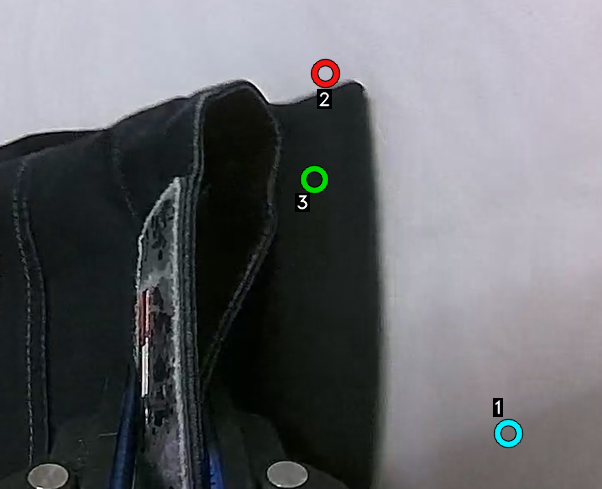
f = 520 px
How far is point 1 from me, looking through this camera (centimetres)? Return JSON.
{"estimate_cm": 11.9}
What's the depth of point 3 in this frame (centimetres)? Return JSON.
{"estimate_cm": 15.3}
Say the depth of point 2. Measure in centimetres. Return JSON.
{"estimate_cm": 16.8}
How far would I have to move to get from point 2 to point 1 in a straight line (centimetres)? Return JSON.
{"estimate_cm": 12.1}
